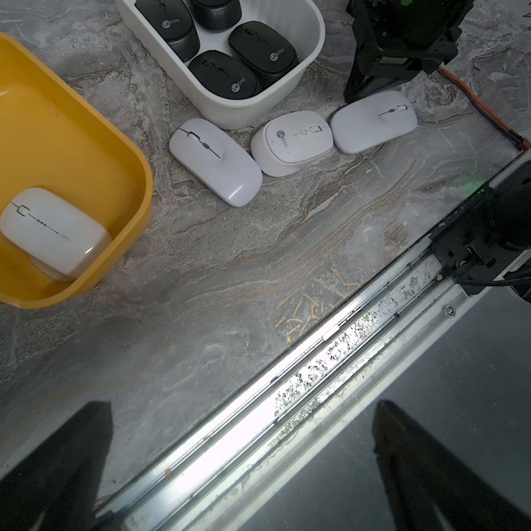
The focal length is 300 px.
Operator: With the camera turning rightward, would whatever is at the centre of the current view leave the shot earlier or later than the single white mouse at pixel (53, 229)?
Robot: later
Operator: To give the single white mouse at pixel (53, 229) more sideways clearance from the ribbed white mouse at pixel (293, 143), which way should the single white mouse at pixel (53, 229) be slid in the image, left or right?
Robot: left
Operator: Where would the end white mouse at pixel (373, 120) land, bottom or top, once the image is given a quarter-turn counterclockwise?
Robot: top
